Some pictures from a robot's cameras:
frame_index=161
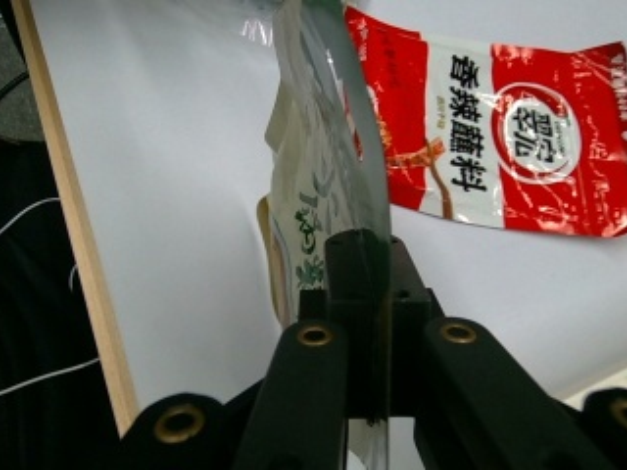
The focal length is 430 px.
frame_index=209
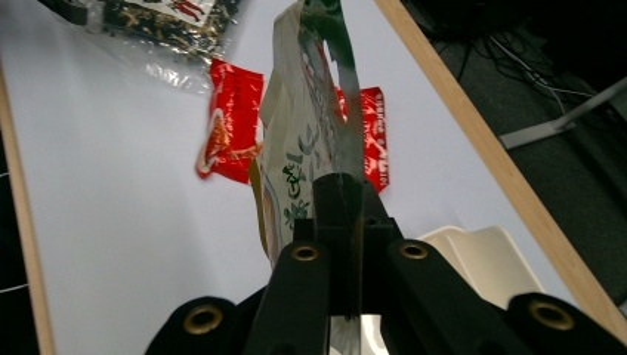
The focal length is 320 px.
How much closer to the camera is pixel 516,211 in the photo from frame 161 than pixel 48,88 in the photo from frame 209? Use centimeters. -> 5.7 centimetres
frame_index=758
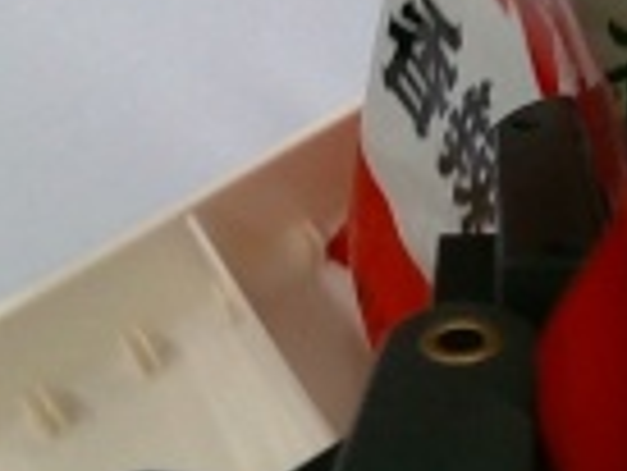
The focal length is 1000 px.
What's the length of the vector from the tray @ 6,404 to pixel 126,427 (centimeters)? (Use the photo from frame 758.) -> 2.9 centimetres
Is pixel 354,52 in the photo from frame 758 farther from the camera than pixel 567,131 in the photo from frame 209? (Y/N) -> N
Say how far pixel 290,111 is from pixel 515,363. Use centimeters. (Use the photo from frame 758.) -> 24.8 centimetres
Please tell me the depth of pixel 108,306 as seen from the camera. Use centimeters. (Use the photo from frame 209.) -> 27.1 centimetres
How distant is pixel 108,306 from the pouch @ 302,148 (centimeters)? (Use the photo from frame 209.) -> 25.4 centimetres
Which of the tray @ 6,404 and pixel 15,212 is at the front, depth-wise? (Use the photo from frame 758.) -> the tray @ 6,404
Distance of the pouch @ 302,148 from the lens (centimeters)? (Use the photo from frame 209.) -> 12.5 centimetres
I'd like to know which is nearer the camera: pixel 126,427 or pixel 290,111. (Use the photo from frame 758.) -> pixel 126,427
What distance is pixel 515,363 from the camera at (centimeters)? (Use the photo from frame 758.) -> 6.8 centimetres
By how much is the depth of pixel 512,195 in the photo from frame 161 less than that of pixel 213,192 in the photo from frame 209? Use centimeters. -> 5.1 centimetres
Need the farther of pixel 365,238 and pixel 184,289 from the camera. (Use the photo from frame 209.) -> pixel 184,289
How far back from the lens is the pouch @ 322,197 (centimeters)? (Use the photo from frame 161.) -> 11.5 centimetres
